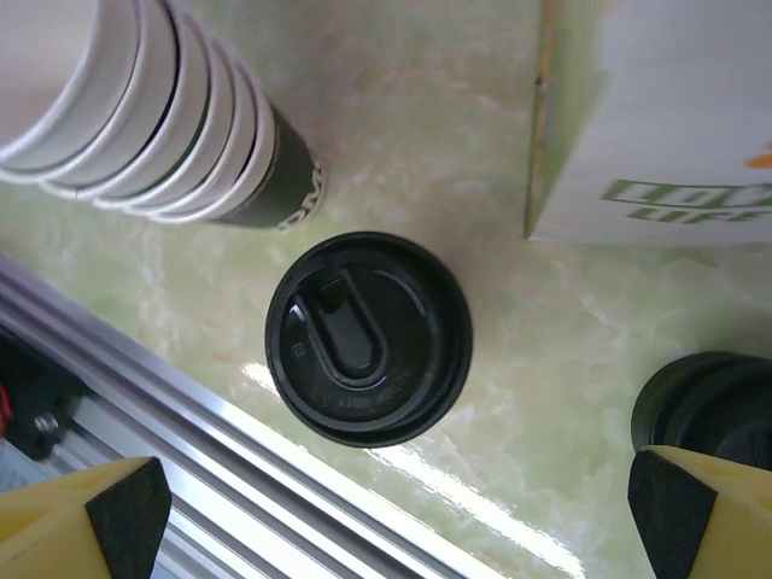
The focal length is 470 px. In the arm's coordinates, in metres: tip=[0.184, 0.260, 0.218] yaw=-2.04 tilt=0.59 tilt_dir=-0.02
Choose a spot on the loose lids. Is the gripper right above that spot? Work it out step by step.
Loose lids: at (706, 404)
Where the gripper would land: (491, 376)
Offset right in the picture: about 0.100 m
Offset up in the picture: about -0.009 m
Picture right, in the arm's axes = (cos(yaw), sin(yaw)) = (cos(-2.04), sin(-2.04)) = (-0.452, -0.892)
Picture up, in the arm's axes = (-sin(yaw), cos(yaw)) = (0.892, -0.452)
Move = offset right * picture right + offset up * picture up = 0.100 * (-0.452, -0.892) + (-0.009) * (0.892, -0.452) = (-0.053, -0.085) m
Target = tip + move = (0.184, 0.260) + (-0.053, -0.085) = (0.131, 0.175) m
Distance to move = sqrt((-0.053)^2 + (-0.085)^2) = 0.100 m
Lined up (within 0.02 m)? 0.100 >= 0.02, so no
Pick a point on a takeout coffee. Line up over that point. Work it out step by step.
Takeout coffee: at (368, 337)
Where the gripper would land: (491, 376)
Offset right in the picture: about -0.034 m
Offset up in the picture: about 0.027 m
Picture right, in the arm's axes = (cos(yaw), sin(yaw)) = (cos(-2.04), sin(-2.04)) = (-0.452, -0.892)
Picture up, in the arm's axes = (-sin(yaw), cos(yaw)) = (0.892, -0.452)
Move = offset right * picture right + offset up * picture up = -0.034 * (-0.452, -0.892) + 0.027 * (0.892, -0.452) = (0.039, 0.018) m
Target = tip + move = (0.184, 0.260) + (0.039, 0.018) = (0.223, 0.278) m
Distance to move = sqrt(0.039^2 + 0.018^2) = 0.043 m
Lined up before the move (within 0.02 m)? 0.043 >= 0.02, so no
